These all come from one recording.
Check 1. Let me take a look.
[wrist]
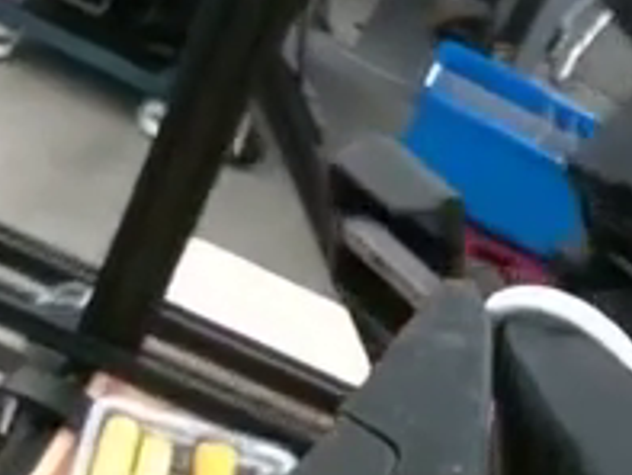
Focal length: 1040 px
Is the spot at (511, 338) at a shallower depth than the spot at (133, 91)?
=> Yep
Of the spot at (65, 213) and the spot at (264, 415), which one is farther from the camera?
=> The spot at (65, 213)
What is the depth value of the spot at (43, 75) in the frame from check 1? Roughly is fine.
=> ~2.5 metres
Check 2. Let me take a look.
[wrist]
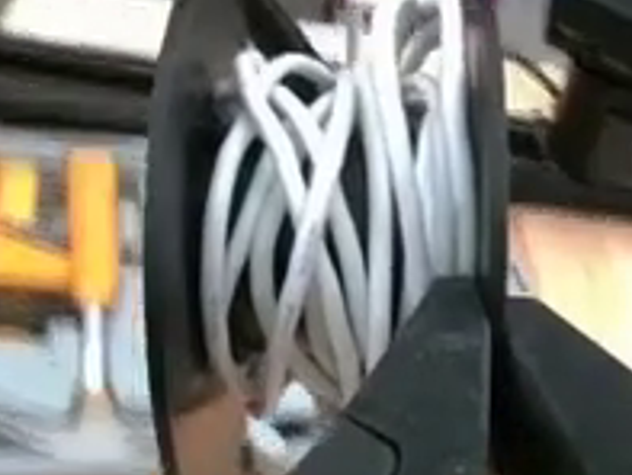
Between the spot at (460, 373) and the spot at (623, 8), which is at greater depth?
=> The spot at (623, 8)
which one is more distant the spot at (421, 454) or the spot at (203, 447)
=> The spot at (203, 447)
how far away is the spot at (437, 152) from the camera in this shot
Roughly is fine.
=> ~0.1 metres
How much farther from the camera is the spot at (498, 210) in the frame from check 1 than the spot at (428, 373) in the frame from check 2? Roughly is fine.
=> 1.9 metres
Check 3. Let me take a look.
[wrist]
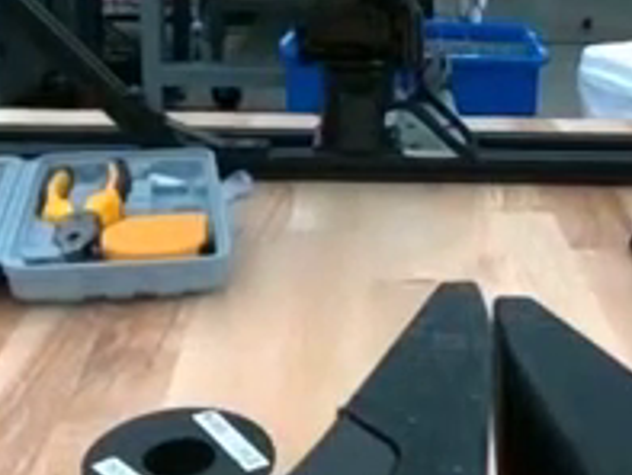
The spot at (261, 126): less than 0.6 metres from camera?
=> Nope
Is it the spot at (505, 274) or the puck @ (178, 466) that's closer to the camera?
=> The puck @ (178, 466)
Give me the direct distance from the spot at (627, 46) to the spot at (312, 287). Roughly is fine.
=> ~1.5 metres
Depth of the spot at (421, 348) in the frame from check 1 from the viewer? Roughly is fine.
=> ~0.1 metres
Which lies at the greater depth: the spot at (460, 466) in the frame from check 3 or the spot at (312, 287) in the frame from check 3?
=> The spot at (312, 287) in the frame from check 3
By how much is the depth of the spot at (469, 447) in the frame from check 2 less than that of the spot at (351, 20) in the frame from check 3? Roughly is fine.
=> 0.6 metres
